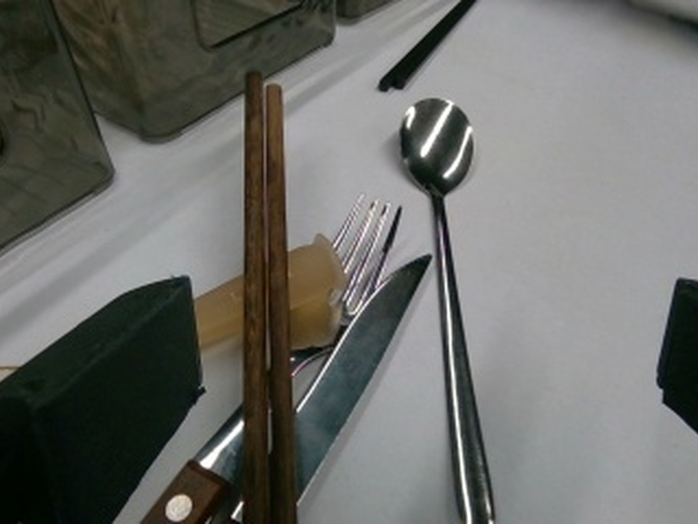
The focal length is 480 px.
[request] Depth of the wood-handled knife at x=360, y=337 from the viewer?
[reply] Roughly 15.6 centimetres
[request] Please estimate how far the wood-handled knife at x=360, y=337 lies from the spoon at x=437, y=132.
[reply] Roughly 11.0 centimetres
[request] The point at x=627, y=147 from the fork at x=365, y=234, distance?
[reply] Roughly 16.6 centimetres
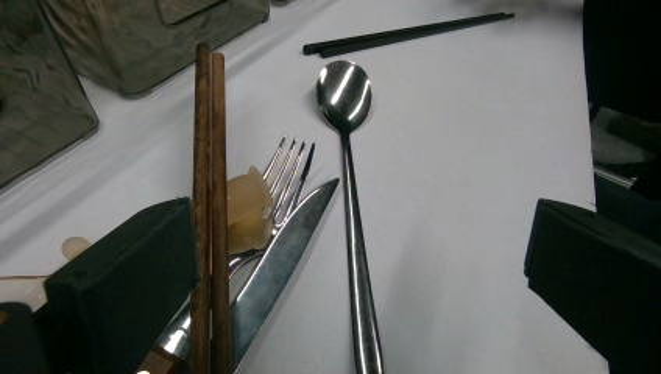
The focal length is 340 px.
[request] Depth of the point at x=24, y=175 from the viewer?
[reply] Roughly 15.8 centimetres
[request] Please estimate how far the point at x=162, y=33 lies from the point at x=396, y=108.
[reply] Roughly 15.1 centimetres
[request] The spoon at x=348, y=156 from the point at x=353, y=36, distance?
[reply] Roughly 14.9 centimetres
